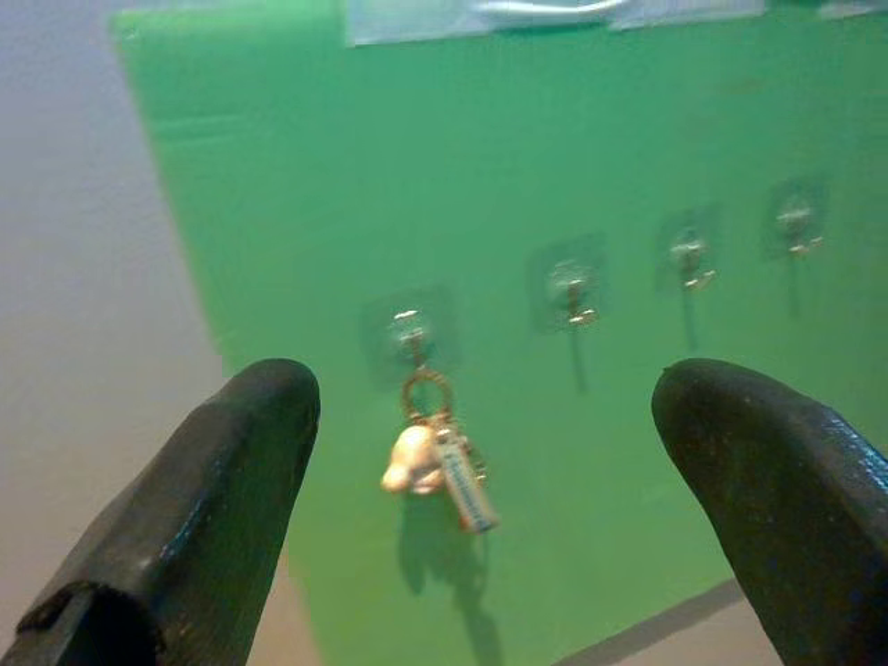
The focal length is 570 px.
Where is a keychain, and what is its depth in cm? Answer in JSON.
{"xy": [433, 457], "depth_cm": 29.1}
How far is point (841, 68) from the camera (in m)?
0.334
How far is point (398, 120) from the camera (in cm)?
25.2
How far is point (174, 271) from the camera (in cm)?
24.6
